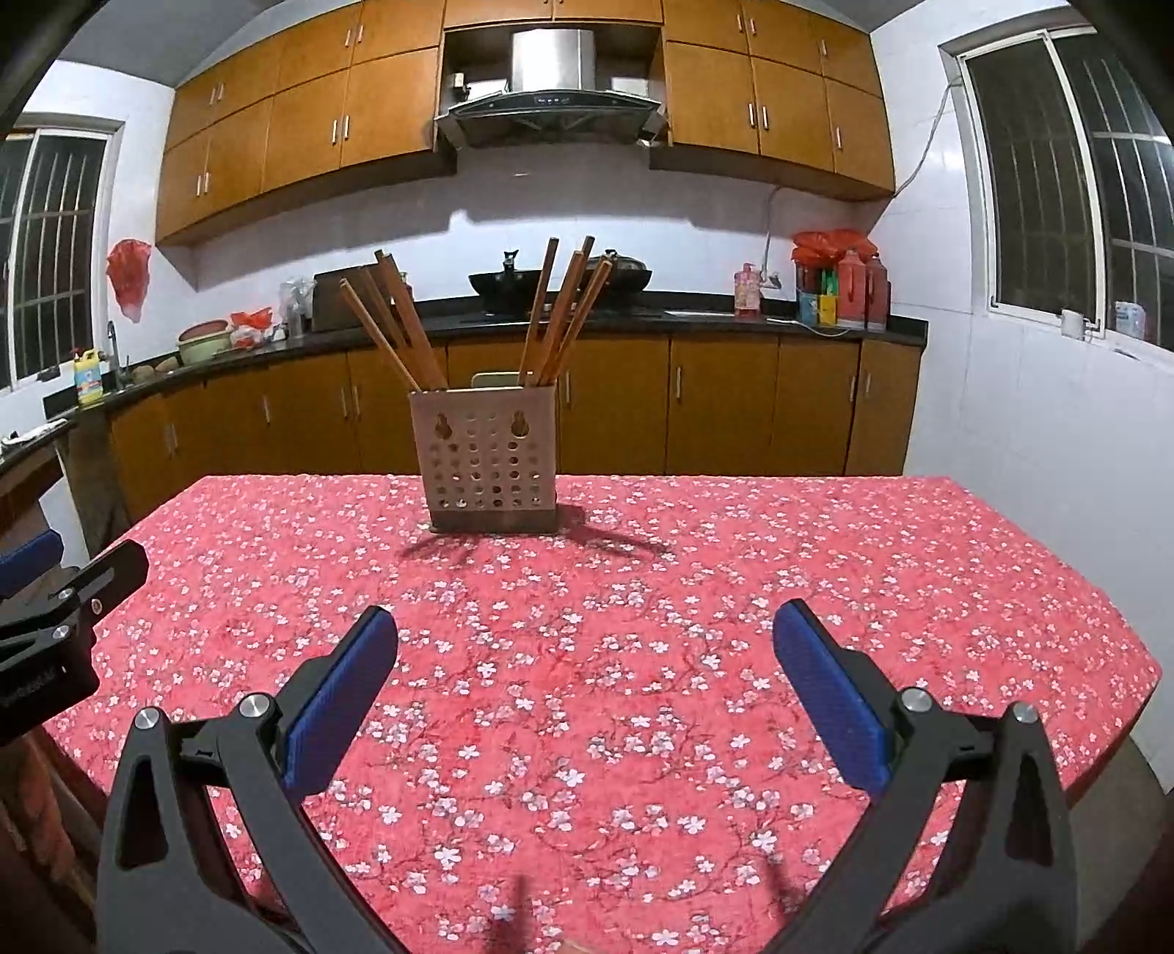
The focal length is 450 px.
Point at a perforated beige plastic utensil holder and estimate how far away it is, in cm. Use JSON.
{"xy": [486, 445], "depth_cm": 39.8}
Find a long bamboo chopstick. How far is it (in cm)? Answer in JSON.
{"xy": [430, 369], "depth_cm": 36.3}
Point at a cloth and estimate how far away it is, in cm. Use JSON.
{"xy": [588, 723], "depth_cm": 22.9}
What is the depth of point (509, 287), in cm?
153.6
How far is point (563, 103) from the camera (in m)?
1.23
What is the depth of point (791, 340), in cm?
148.4
